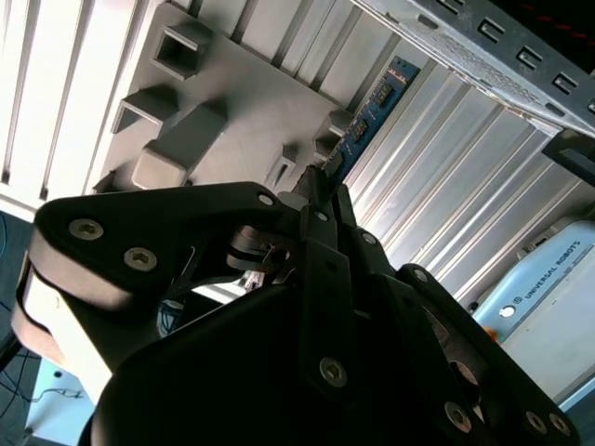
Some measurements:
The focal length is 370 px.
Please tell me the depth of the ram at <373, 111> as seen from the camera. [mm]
About 151 mm from the camera.
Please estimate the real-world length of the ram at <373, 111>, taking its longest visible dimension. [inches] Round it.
Roughly 2 in.
